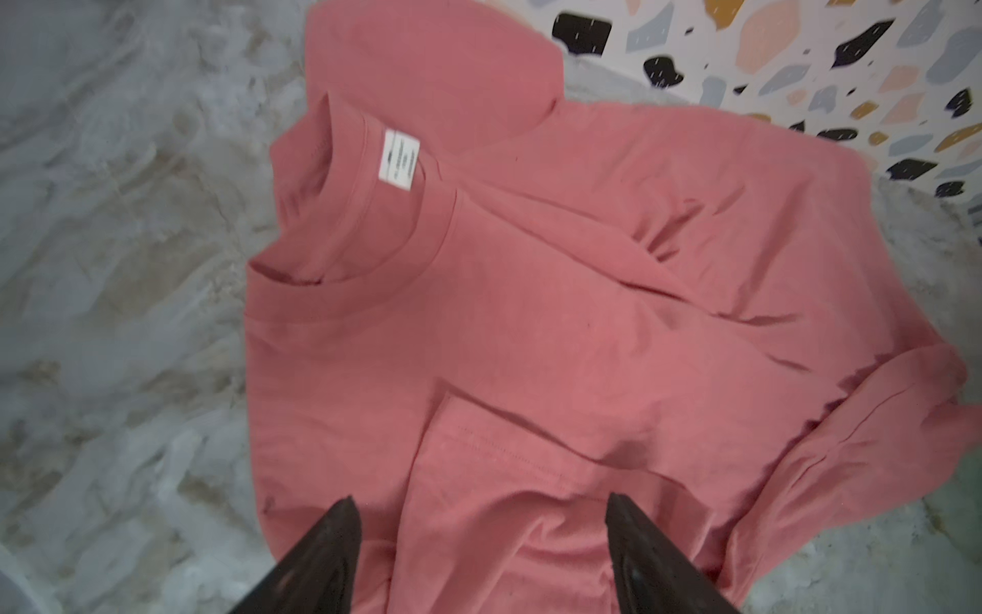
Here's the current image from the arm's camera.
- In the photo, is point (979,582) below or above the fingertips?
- Below
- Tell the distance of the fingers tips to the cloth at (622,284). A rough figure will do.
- Around 23 centimetres
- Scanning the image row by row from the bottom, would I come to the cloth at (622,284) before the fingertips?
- No
